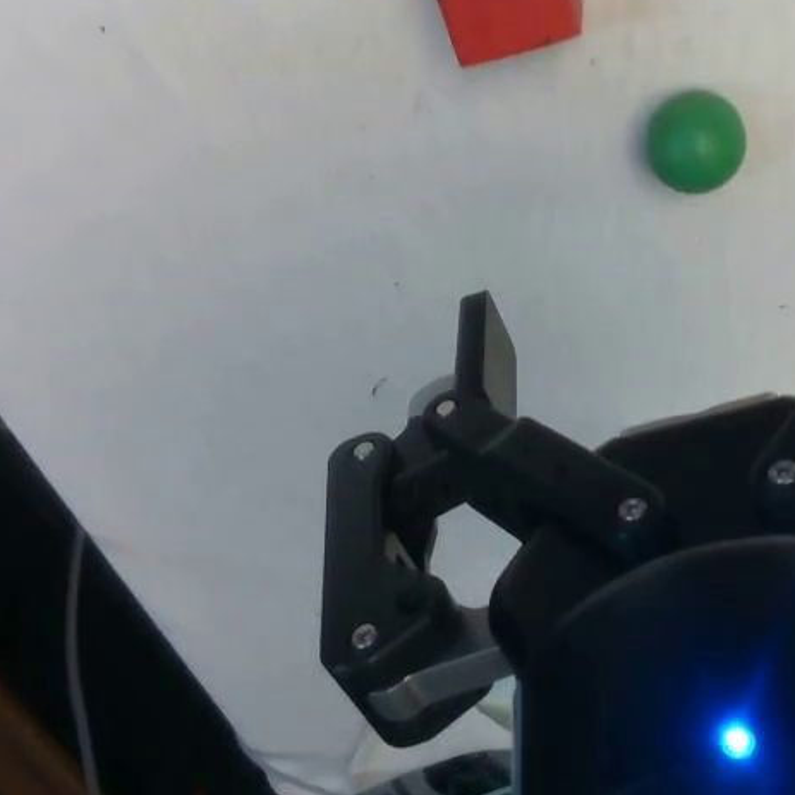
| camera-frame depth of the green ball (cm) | 44 |
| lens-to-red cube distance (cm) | 40 |
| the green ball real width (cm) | 4 |
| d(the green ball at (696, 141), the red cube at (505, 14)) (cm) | 10 |
